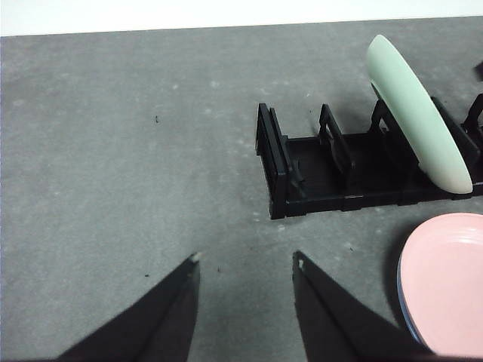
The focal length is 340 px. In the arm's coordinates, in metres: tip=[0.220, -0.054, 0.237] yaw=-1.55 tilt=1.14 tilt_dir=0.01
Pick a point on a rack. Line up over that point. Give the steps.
Rack: at (333, 170)
Going straight down, the gripper lands: below the image
Offset right in the image: about 0.113 m
Offset up in the image: about 0.254 m
Image right, in the arm's axes = (cos(yaw), sin(yaw)) = (cos(-1.55), sin(-1.55)) = (0.021, -1.000)
Image up, in the arm's axes = (-sin(yaw), cos(yaw)) = (1.000, 0.021)
Move = offset right * image right + offset up * image up = 0.113 * (0.021, -1.000) + 0.254 * (1.000, 0.021) = (0.256, -0.108) m
Goal = tip + move = (0.220, -0.054) + (0.256, -0.108) = (0.476, -0.162) m
Distance to move = sqrt(0.256^2 + (-0.108)^2) = 0.278 m
Lined up before moving (within 0.02 m)? 0.278 >= 0.02, so no
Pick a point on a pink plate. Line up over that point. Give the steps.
Pink plate: at (441, 256)
Going straight down, the gripper lands: below the image
Offset right in the image: about 0.209 m
Offset up in the image: about 0.134 m
Image right, in the arm's axes = (cos(yaw), sin(yaw)) = (cos(-1.55), sin(-1.55)) = (0.021, -1.000)
Image up, in the arm's axes = (-sin(yaw), cos(yaw)) = (1.000, 0.021)
Move = offset right * image right + offset up * image up = 0.209 * (0.021, -1.000) + 0.134 * (1.000, 0.021) = (0.138, -0.206) m
Goal = tip + move = (0.220, -0.054) + (0.138, -0.206) = (0.358, -0.260) m
Distance to move = sqrt(0.138^2 + (-0.206)^2) = 0.248 m
Lined up before moving (within 0.02 m)? 0.248 >= 0.02, so no
